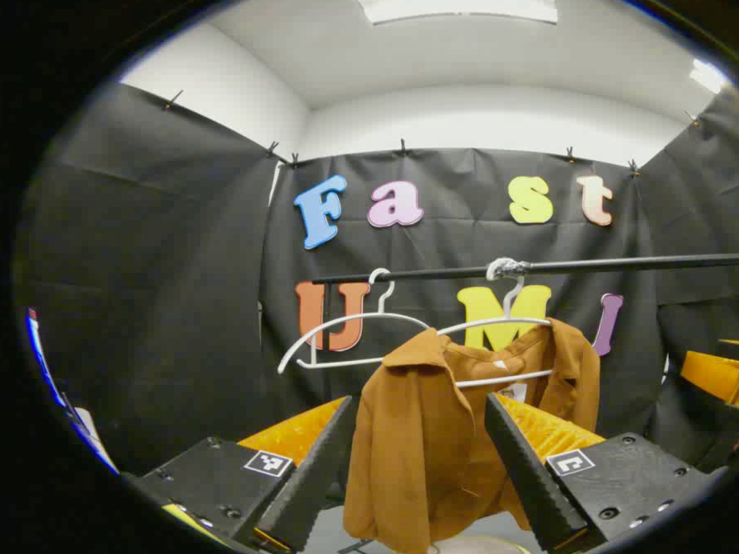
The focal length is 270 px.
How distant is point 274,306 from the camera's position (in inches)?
36.89

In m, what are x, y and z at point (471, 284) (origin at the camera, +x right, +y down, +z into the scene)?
(0.304, 0.024, 0.738)

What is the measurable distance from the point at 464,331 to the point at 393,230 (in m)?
0.453

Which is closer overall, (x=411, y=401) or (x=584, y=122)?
(x=411, y=401)

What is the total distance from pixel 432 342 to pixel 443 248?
2.032 ft

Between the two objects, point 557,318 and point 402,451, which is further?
point 557,318

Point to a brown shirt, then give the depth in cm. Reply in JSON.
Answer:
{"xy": [425, 443], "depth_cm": 22.0}

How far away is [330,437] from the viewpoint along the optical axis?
0.306 ft

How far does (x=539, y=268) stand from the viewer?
0.757 feet

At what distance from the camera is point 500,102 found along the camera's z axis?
4.132 ft

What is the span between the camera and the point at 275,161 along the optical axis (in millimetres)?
1102

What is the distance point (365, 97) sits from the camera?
1851mm

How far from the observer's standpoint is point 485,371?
10.36 inches

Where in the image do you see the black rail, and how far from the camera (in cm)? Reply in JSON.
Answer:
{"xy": [557, 268], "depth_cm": 21.7}

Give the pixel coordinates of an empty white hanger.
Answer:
(390, 315)

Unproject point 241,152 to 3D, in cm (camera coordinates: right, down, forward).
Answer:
(-61.6, -62.5, 95.1)

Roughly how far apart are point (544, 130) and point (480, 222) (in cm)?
107.3

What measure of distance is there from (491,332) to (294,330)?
67.8cm

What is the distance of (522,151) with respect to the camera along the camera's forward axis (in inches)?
29.23

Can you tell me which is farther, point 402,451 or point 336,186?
point 336,186
